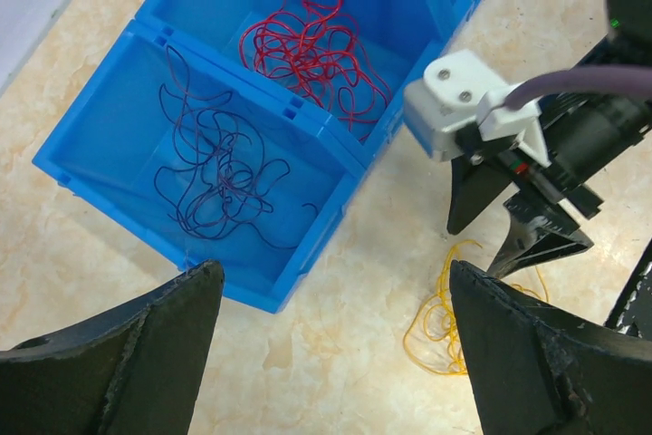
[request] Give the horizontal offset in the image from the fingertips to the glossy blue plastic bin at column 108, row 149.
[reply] For the glossy blue plastic bin at column 108, row 149: 219 millimeters to the left.
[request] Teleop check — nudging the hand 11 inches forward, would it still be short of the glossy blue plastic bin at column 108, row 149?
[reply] no
